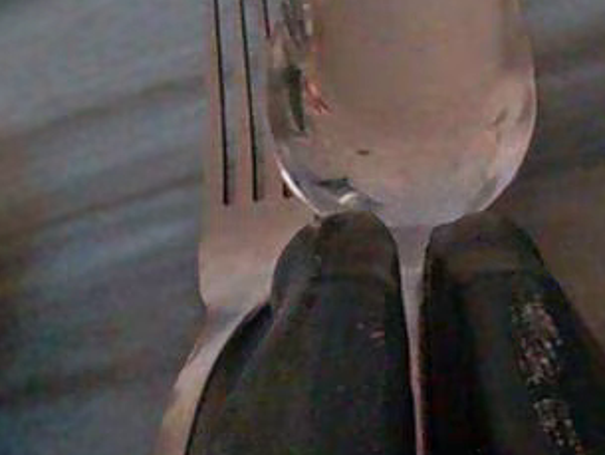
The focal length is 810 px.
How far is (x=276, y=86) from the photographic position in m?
0.13

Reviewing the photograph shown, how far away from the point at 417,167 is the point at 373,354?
0.06m

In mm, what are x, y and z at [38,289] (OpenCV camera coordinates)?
(-50, 11, 152)

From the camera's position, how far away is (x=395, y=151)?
4.98 inches

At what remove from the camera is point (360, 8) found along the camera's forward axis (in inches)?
5.09

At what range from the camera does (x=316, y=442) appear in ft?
0.20

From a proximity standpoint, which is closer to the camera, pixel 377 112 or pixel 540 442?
pixel 540 442

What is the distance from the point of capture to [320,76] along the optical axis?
131mm

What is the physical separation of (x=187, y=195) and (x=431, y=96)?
0.161 feet

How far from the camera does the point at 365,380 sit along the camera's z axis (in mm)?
66

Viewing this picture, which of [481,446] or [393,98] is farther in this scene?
[393,98]

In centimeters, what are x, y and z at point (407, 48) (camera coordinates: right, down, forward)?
(1.7, -2.9, 12.9)

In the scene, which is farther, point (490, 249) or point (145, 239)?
point (145, 239)

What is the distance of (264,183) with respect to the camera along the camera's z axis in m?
0.14

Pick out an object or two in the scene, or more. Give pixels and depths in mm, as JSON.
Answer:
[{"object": "shiny spoon", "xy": [407, 54], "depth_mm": 129}]

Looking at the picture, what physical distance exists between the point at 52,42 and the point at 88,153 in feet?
0.22

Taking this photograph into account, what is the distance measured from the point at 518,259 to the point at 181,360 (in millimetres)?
59

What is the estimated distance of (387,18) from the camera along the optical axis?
129 mm
